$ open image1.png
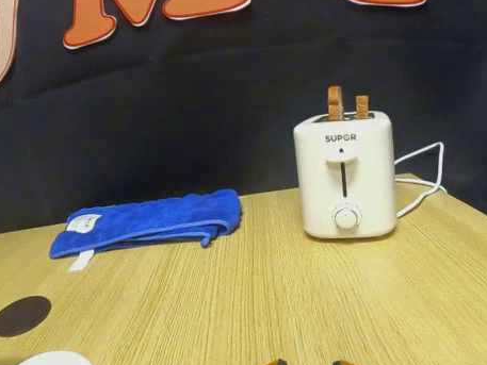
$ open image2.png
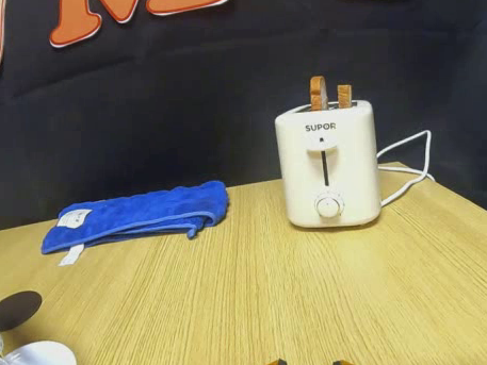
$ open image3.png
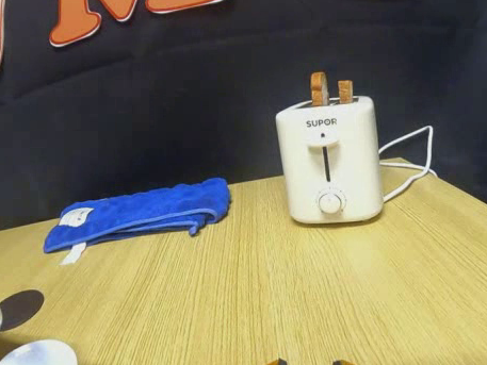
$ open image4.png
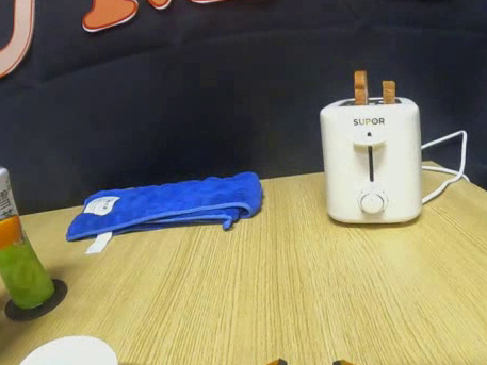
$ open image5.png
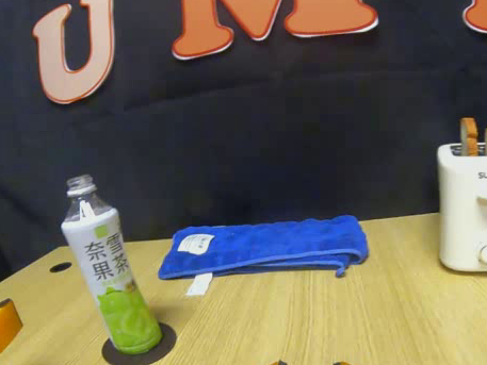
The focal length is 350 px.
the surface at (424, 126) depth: 554 mm
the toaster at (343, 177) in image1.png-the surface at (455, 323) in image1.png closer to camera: the surface at (455, 323) in image1.png
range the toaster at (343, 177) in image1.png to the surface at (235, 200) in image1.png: 275 mm
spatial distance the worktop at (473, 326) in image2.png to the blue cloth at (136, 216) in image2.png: 508 mm
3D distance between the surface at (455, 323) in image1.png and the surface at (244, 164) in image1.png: 515 mm
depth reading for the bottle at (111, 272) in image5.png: 295 mm
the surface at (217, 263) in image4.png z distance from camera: 396 mm
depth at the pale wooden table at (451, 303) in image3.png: 224 mm
